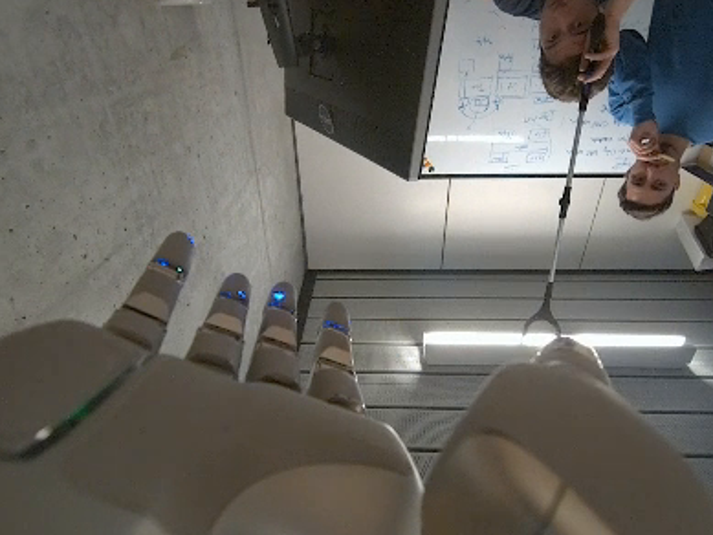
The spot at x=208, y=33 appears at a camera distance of 1.14m.
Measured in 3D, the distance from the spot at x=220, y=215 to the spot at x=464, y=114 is 1.23m.
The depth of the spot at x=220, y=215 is 1.22m.
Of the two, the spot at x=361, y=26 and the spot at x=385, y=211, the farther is the spot at x=385, y=211.
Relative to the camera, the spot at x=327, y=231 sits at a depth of 2.47m.
